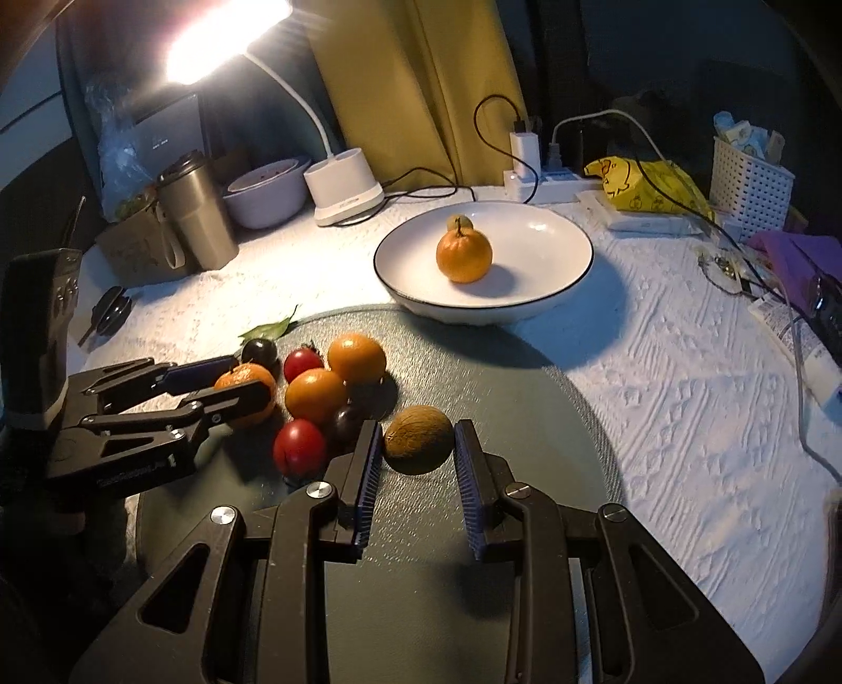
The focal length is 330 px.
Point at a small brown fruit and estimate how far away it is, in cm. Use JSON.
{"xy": [419, 440], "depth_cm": 10.9}
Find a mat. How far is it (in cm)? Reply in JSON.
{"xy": [474, 369], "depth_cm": 19.4}
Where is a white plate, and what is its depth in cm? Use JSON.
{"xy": [548, 237], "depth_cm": 26.3}
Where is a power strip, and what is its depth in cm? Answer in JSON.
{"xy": [548, 179], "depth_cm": 33.7}
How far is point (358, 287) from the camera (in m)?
0.285
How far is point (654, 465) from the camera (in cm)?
12.7
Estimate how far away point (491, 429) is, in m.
0.164
